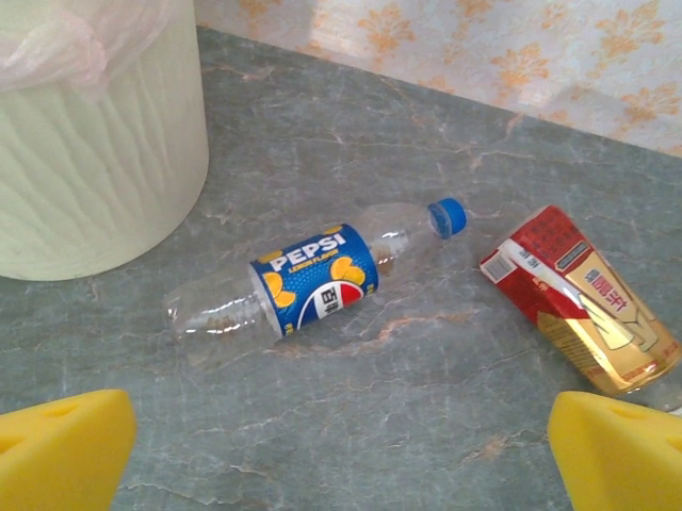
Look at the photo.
Q1. Which is nearer to us in this shot, the Pepsi bottle located at column 314, row 279 or the point at column 522, row 161?
A1. The Pepsi bottle located at column 314, row 279.

Q2. Where along the depth axis is the point at column 610, row 294, counting from the camera in cm?
A2. About 29.5 centimeters.

Q3. Depth reading at the point at column 599, row 361 in cm?
A3. About 29.5 centimeters.

